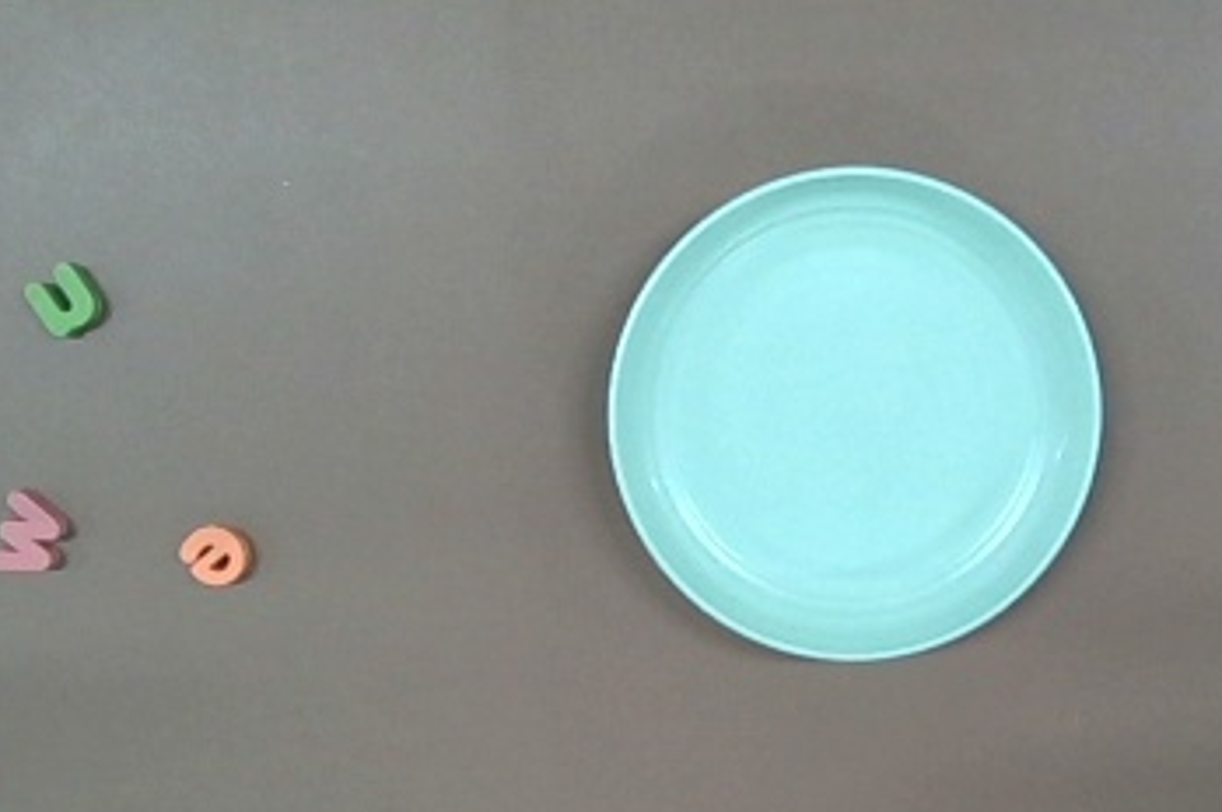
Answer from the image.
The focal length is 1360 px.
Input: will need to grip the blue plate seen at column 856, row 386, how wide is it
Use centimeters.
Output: roughly 19.8 centimeters
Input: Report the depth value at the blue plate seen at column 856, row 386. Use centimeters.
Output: roughly 55.9 centimeters
